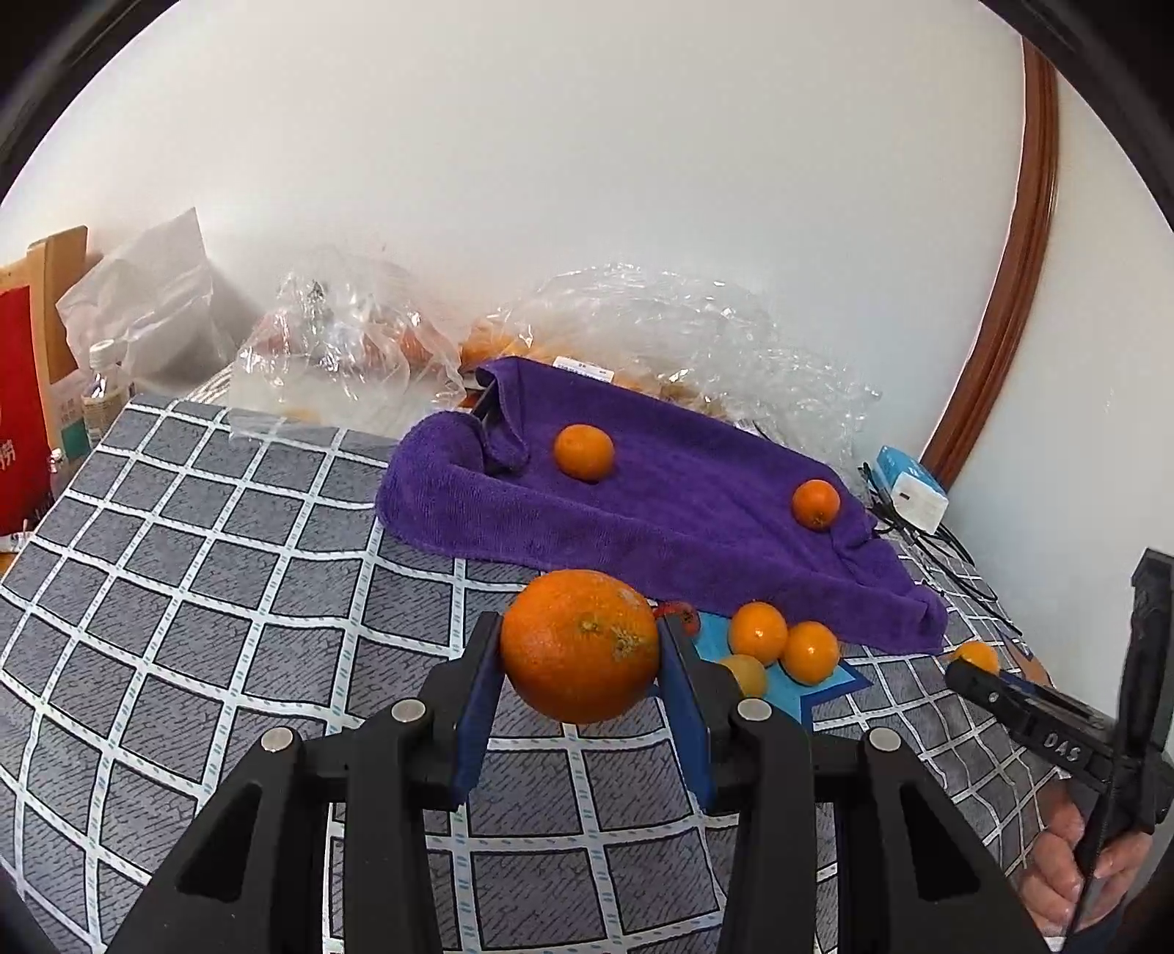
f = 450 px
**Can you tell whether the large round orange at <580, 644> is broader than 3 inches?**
no

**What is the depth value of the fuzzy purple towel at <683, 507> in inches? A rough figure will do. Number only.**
12

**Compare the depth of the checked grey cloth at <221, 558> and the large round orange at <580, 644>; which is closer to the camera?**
large round orange

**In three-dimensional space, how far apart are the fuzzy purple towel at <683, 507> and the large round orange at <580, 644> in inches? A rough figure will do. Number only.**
9

